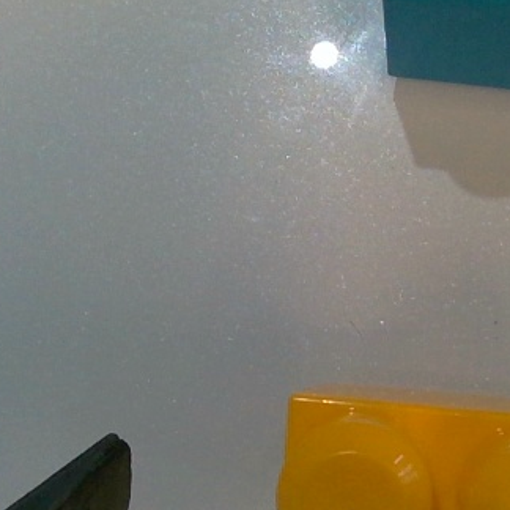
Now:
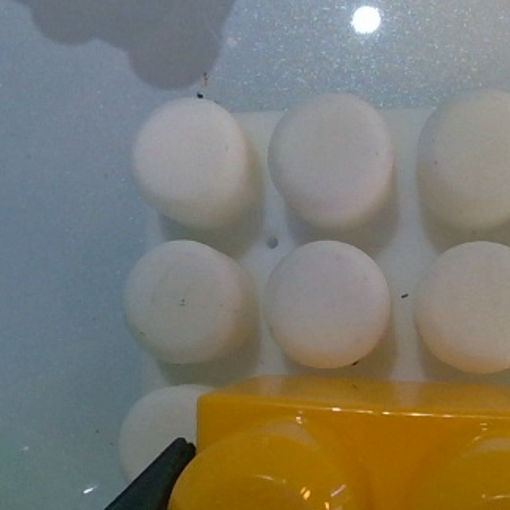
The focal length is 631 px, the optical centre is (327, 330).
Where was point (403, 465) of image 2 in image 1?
moved
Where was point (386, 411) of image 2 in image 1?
moved
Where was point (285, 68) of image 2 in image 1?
out of view
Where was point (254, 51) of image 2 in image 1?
out of view
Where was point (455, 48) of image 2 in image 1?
out of view
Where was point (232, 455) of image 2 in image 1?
moved
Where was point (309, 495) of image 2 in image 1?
moved
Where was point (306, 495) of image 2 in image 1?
moved
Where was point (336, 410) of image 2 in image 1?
moved
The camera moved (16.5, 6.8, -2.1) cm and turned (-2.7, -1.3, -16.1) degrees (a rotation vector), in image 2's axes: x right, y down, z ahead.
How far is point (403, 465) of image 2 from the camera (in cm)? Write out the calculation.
Same point in image 1: it moved, so can't triangulate
Depth ~ 8.6 cm
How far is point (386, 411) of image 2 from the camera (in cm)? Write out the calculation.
Same point in image 1: it moved, so can't triangulate
Depth ~ 8.6 cm
